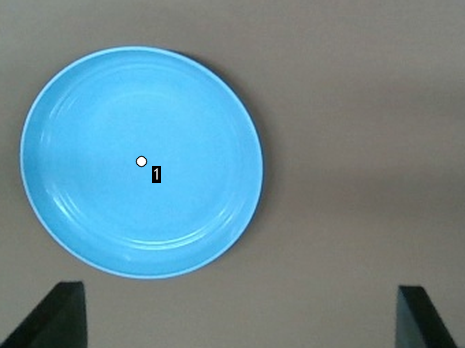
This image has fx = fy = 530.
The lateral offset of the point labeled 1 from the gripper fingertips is 105mm to the left.
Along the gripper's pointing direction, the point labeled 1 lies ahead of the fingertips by 285mm.
